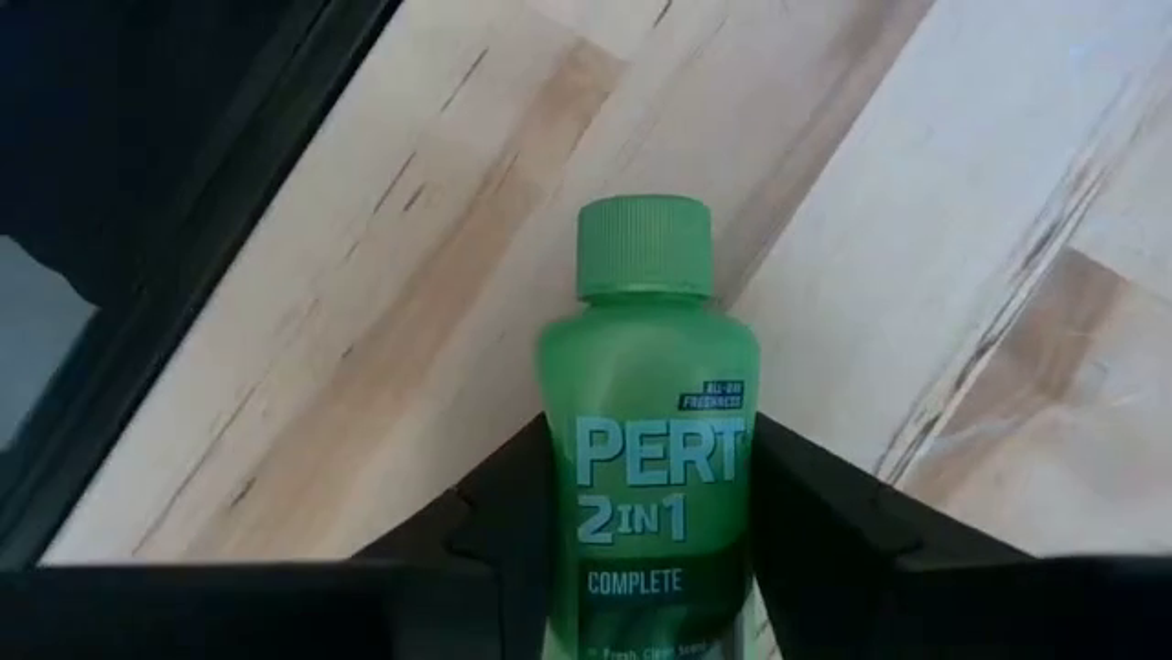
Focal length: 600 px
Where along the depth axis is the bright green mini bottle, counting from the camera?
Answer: 81 mm
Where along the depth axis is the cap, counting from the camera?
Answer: 85 mm
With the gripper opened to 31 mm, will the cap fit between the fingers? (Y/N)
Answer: Y
